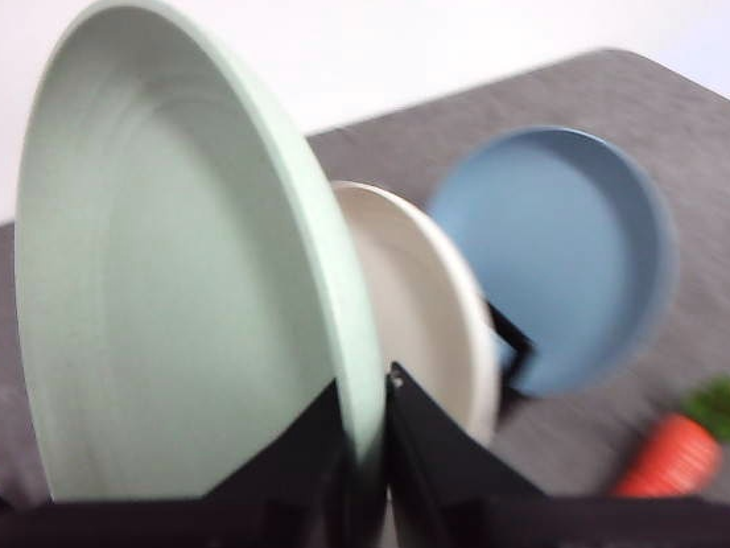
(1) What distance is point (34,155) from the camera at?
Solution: Around 19.7 cm
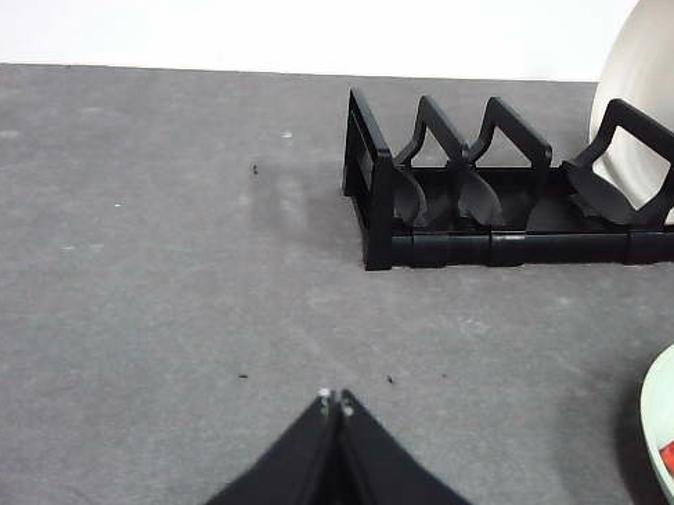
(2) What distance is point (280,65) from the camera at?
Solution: Around 76.1 cm
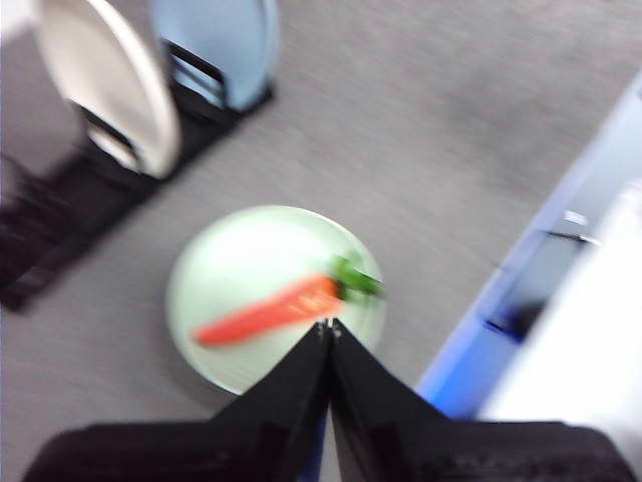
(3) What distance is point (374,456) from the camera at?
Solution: Around 7.0 cm
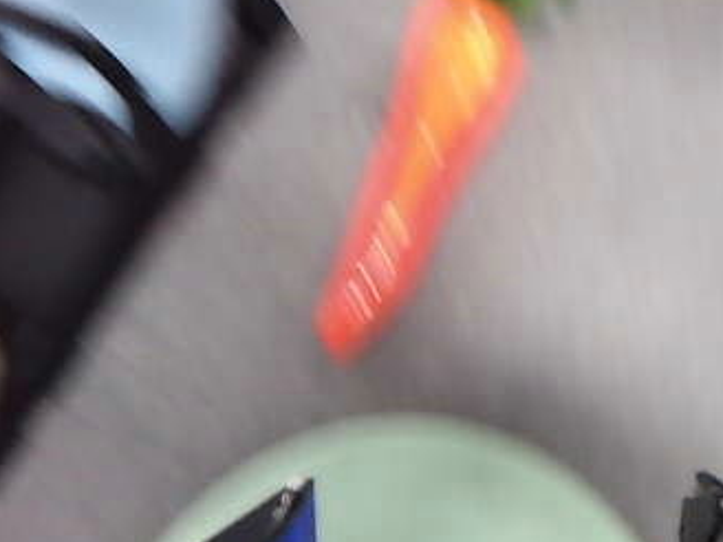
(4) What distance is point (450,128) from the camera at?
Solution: Around 38.1 cm
